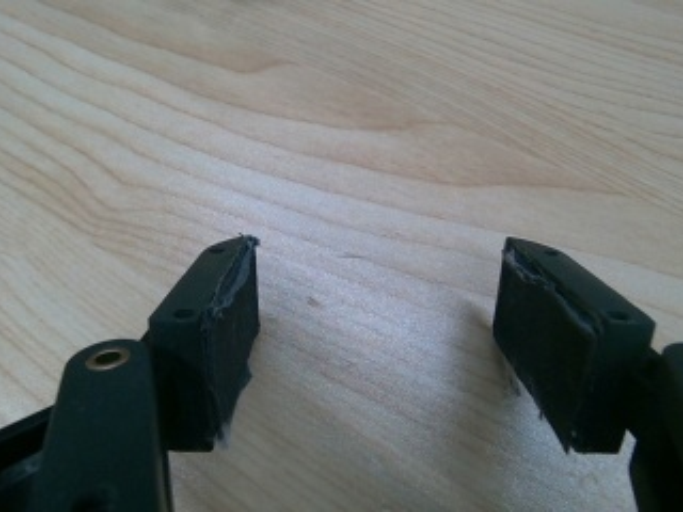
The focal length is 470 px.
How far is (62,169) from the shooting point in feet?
0.42

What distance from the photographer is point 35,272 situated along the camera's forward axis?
0.371ft

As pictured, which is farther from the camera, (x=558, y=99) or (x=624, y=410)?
(x=558, y=99)

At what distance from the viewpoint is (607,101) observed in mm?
149

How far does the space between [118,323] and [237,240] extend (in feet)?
0.13

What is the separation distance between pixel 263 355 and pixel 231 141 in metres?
0.07

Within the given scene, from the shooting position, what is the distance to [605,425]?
70mm

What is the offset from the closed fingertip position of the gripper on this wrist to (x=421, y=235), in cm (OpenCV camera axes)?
(1.2, -1.2, 0.9)

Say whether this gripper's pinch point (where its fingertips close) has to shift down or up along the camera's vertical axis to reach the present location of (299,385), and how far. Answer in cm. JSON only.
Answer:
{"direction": "down", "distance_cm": 2.2}

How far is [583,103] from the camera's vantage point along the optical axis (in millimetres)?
148

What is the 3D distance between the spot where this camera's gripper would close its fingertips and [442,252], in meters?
0.02

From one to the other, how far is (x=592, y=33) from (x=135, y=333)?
18.0cm

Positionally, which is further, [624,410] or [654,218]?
[654,218]

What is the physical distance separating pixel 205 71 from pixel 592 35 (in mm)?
136

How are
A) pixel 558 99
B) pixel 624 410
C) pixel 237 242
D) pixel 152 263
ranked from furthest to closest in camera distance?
pixel 558 99 > pixel 152 263 > pixel 237 242 > pixel 624 410

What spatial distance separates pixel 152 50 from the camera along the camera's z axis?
155mm

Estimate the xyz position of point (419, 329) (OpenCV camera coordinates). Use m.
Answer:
(0.018, 0.017, 0.108)

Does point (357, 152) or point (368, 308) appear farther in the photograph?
point (357, 152)

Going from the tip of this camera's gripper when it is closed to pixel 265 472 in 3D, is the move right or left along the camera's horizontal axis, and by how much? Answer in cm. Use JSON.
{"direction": "left", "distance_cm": 2.4}

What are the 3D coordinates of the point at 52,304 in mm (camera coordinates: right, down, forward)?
(-68, 11, 109)

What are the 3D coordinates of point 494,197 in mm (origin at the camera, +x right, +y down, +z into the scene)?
(42, -16, 128)

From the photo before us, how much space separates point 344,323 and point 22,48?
14.5cm

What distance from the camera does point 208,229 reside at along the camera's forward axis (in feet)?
0.40

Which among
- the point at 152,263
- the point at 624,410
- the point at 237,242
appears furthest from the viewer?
the point at 152,263

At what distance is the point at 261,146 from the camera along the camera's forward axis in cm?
13.5

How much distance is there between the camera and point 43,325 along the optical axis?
106mm

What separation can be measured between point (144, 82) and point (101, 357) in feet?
0.37
